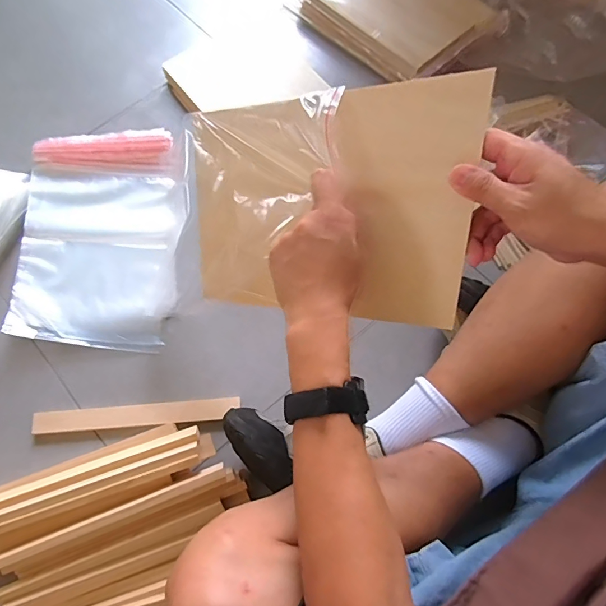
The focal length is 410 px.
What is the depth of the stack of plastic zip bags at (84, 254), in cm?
68.0
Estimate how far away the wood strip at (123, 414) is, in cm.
59.7
